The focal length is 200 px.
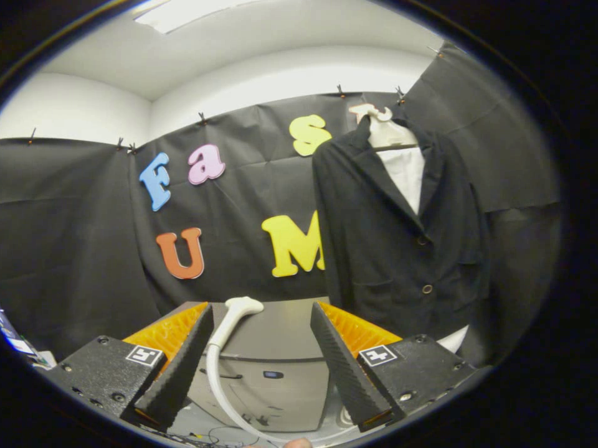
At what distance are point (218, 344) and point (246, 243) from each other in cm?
59.9

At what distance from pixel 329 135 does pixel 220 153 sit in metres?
0.534

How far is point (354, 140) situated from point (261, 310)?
1.916 feet

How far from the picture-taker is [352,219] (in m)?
0.415

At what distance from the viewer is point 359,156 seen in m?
0.408

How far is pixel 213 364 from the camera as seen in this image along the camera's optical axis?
25.7 centimetres

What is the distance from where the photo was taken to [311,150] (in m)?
0.864

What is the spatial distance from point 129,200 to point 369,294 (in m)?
1.188

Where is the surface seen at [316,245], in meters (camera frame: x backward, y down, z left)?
(-0.857, 0.105, -0.075)

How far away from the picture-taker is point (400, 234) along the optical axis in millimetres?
386

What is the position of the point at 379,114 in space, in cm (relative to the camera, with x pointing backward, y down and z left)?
(-42.7, -33.1, -22.9)

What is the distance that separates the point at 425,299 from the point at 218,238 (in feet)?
2.811

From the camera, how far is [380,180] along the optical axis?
15.26 inches

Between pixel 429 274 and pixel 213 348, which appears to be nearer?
pixel 213 348

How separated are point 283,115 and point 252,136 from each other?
0.202 metres

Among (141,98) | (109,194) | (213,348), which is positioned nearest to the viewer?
(213,348)

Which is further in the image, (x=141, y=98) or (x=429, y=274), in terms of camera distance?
(x=141, y=98)

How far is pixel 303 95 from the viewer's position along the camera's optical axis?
2.880 ft

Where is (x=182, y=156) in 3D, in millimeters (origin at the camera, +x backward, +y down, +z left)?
(-863, -415, 589)

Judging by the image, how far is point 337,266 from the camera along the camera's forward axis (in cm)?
45.3

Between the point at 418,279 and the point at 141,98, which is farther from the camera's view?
the point at 141,98

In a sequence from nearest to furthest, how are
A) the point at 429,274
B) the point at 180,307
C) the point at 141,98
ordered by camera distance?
the point at 429,274 < the point at 180,307 < the point at 141,98

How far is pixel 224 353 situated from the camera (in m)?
0.320
